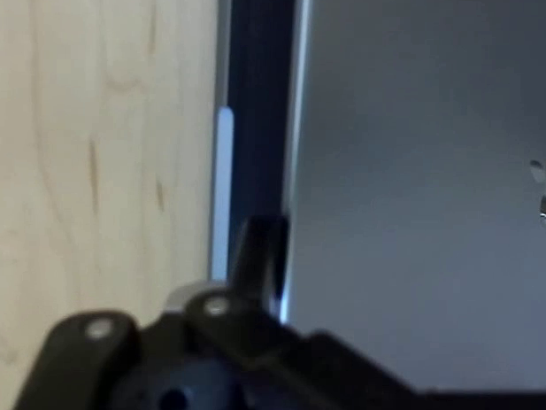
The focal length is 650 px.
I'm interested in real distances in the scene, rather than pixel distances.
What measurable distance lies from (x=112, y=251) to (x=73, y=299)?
1.6 cm

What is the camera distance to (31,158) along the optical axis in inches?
6.44

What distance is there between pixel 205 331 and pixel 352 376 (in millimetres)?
30

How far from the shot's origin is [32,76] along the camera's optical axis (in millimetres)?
157

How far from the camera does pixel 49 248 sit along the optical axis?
17.4cm

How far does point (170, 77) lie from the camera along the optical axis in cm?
17.2

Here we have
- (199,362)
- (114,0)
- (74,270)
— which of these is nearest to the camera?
(199,362)

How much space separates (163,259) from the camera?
190mm

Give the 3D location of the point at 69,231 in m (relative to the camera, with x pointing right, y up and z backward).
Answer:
(-0.052, -0.007, -0.174)

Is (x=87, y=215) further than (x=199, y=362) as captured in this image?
Yes

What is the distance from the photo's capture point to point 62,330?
4.40 inches

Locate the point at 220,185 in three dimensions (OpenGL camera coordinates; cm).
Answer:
(-1.5, 0.6, -18.7)

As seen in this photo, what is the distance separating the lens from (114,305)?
188 mm

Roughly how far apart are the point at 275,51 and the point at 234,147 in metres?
0.029

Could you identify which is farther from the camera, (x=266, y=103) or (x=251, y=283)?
(x=266, y=103)

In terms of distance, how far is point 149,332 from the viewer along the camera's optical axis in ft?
0.392

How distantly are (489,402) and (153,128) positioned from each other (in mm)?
114

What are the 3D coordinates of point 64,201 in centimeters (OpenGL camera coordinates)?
(-5.3, 0.1, -17.1)

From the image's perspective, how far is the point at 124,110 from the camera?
170 mm

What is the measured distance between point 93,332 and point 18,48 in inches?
3.05

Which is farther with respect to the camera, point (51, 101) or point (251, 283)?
point (51, 101)

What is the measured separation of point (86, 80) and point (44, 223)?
1.50 inches

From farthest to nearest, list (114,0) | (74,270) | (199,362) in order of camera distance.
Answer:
(74,270) > (114,0) > (199,362)
